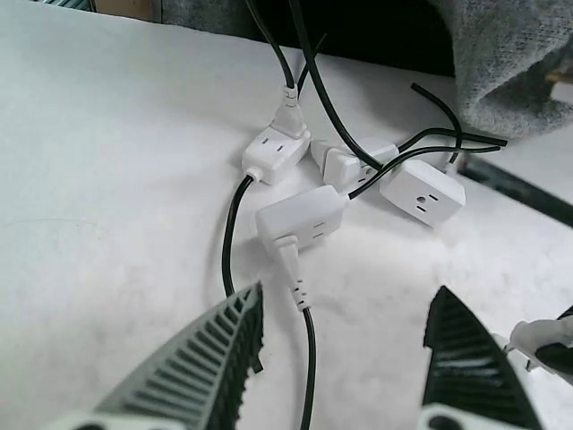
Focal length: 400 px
**Question:** At what distance from the camera does point 250,172 appear, in millimetres? Digits only.
**Answer:** 265

**Question:** Work out how far point 27,399 is from the camera's viewpoint. (in millimetres) Digits only.
**Answer:** 178

**Question:** Depth to point 317,314, please. (in millimetres) Digits only.
**Answer:** 222

**Question:** From the camera's point of view, how much farther is point 231,98 than point 272,408, in millimetres? Digits only.
**Answer:** 147

**Question:** How far is point 509,132 from where the picture was taken, in millimetres? Digits only.
**Answer:** 322

